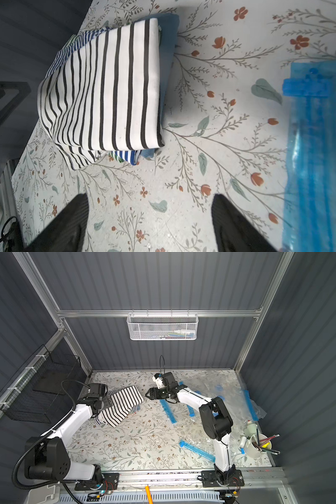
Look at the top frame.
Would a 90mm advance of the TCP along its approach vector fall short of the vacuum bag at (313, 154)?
no
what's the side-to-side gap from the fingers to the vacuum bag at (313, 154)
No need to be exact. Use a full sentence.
The side-to-side move that centers the gripper on the vacuum bag at (313, 154) is 136mm right.
